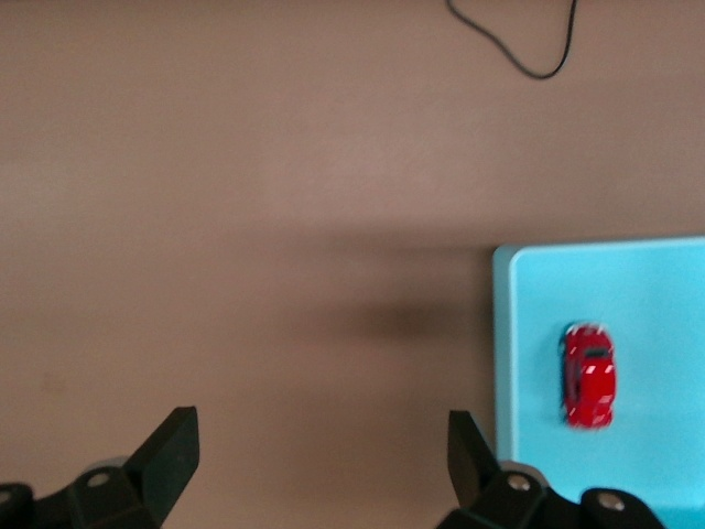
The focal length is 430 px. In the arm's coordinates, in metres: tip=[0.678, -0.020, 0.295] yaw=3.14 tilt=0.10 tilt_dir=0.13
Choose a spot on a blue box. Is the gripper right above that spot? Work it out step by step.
Blue box: at (660, 299)
Spot straight below the gripper: (369, 286)
Error right in the image ≈ 0.298 m
Error up in the image ≈ -0.014 m
Image right, in the arm's axes = (cos(yaw), sin(yaw)) = (cos(3.14), sin(3.14)) = (-1.000, 0.002)
Image up, in the arm's axes = (-sin(yaw), cos(yaw)) = (-0.002, -1.000)
Move = error right × image right + error up × image up = 0.298 × (-1.000, 0.002) + (-0.014) × (-0.002, -1.000) = (-0.298, 0.015) m
Goal = tip + move = (0.678, -0.020) + (-0.298, 0.015) = (0.380, -0.005) m
Length of the move = √((-0.298)² + 0.015²) = 0.298 m
Lined up (within 0.02 m)? 0.298 ≥ 0.02, so no
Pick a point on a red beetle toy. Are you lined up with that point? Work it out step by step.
Red beetle toy: at (589, 374)
Spot straight below the gripper: (369, 286)
Error right in the image ≈ 0.216 m
Error up in the image ≈ -0.081 m
Image right, in the arm's axes = (cos(yaw), sin(yaw)) = (cos(3.14), sin(3.14)) = (-1.000, 0.002)
Image up, in the arm's axes = (-sin(yaw), cos(yaw)) = (-0.002, -1.000)
Move = error right × image right + error up × image up = 0.216 × (-1.000, 0.002) + (-0.081) × (-0.002, -1.000) = (-0.216, 0.081) m
Goal = tip + move = (0.678, -0.020) + (-0.216, 0.081) = (0.462, 0.061) m
Length of the move = √((-0.216)² + 0.081²) = 0.231 m
Lined up (within 0.02 m)? 0.231 ≥ 0.02, so no
